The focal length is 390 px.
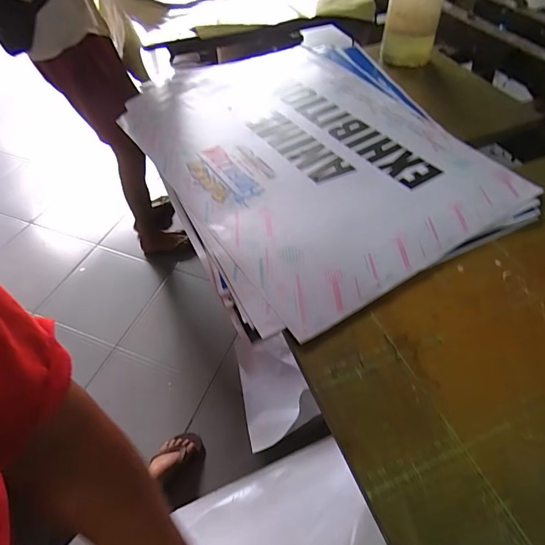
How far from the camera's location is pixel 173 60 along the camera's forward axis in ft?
3.481

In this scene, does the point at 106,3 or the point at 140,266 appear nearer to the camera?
the point at 106,3

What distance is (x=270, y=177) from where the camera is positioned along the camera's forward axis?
61.0cm

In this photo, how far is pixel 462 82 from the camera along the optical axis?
2.588 ft

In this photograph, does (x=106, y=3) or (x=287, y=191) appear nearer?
(x=287, y=191)

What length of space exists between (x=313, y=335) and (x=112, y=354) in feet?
4.033

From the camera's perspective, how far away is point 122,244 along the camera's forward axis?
183.2cm

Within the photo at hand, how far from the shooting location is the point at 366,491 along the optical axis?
1.117ft

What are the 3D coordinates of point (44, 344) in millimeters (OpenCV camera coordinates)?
(-157, 50, 273)

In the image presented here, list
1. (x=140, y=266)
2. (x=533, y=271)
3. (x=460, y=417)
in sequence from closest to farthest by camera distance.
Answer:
(x=460, y=417) → (x=533, y=271) → (x=140, y=266)

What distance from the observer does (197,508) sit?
763mm

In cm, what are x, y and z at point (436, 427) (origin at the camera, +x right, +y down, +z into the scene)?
(15.4, 14.6, 37.1)

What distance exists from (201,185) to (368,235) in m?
0.261

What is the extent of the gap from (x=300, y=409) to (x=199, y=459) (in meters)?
0.340

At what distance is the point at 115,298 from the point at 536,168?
1587 mm

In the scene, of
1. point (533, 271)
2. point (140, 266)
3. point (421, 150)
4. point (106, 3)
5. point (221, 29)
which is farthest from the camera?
point (140, 266)

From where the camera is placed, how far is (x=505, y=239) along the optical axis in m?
0.511

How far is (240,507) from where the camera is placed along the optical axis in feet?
2.422

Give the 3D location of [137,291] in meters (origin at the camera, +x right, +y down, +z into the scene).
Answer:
(-0.584, 0.083, 1.715)

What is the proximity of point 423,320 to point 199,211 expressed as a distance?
33.2 cm

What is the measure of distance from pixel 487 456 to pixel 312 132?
53.4 centimetres

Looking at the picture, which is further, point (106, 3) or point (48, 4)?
point (106, 3)

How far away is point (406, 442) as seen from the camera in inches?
14.25
